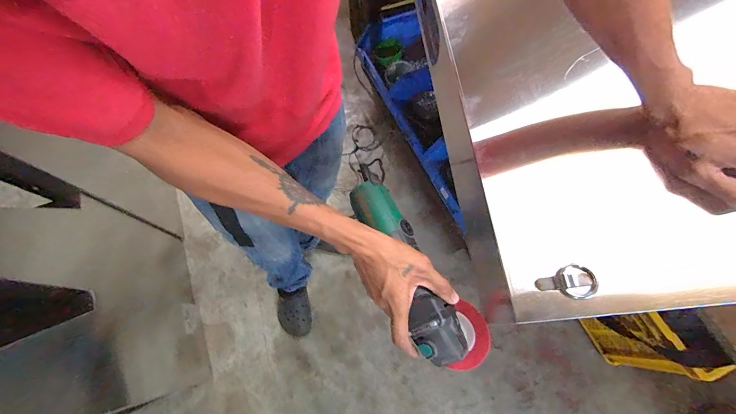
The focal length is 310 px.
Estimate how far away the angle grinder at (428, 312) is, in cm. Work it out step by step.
Edges: (350, 194), (478, 365)
Real size ≈ 28.6 cm
Size in pixels = √((478 − 350)² + (365 − 194)²) = 214 px
Distance = focal length × real size ÷ size in pixels = 310 × 28.6 ÷ 214 = 41.4 cm
